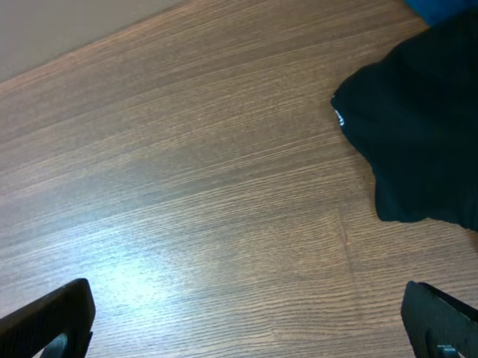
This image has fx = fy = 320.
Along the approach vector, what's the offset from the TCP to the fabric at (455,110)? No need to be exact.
19 cm

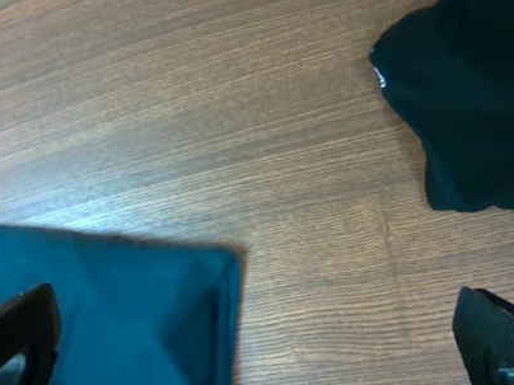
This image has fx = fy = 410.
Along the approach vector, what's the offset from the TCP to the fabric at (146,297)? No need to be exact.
16 cm

